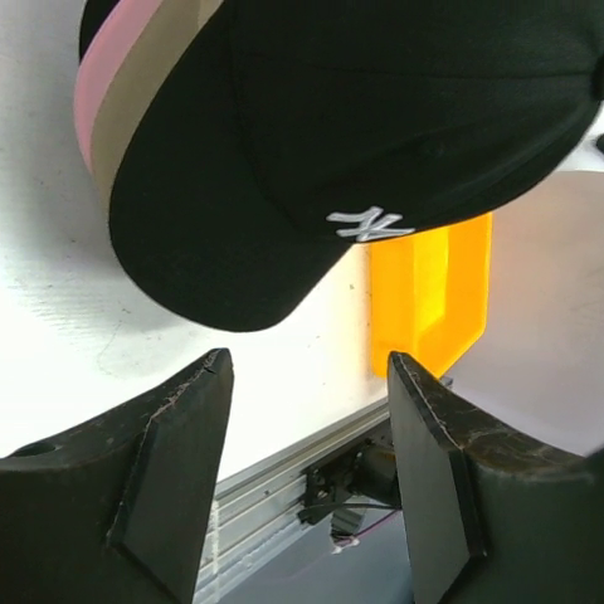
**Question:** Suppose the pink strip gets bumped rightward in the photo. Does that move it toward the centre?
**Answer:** Yes.

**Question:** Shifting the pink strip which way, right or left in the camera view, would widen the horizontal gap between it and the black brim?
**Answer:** Left.

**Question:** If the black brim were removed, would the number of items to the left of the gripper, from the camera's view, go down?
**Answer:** Yes.

